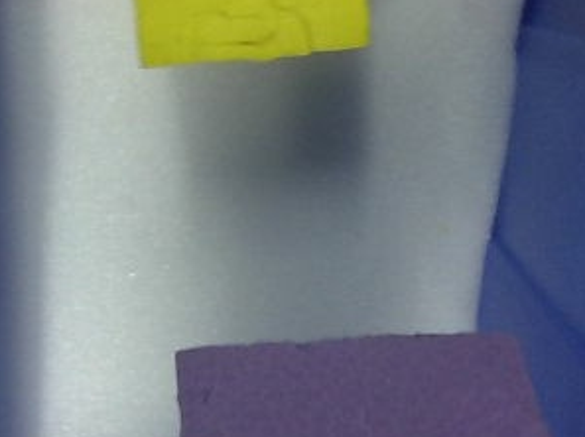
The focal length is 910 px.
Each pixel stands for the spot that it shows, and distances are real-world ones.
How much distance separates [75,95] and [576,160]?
0.508 feet

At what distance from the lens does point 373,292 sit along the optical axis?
1.027ft

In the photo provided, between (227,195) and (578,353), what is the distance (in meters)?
0.12

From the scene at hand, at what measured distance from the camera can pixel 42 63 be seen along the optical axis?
28.8 centimetres

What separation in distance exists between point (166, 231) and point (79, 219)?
1.13 inches

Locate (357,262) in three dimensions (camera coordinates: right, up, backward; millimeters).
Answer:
(22, -15, -310)

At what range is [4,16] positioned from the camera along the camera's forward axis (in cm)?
28.4

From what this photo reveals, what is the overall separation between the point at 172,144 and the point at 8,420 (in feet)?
0.38

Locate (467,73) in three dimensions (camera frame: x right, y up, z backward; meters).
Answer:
(0.057, 0.047, -0.293)

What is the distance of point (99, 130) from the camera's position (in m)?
0.29

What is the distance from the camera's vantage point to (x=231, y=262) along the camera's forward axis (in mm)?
309

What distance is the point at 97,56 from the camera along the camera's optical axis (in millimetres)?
288

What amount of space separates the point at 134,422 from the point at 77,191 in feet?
0.28

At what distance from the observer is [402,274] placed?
311 millimetres

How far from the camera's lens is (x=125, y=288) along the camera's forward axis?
0.31m

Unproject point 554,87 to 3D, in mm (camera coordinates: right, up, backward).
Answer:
(75, 38, -260)

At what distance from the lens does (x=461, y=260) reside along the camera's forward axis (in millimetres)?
310

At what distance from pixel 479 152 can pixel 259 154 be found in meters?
0.07
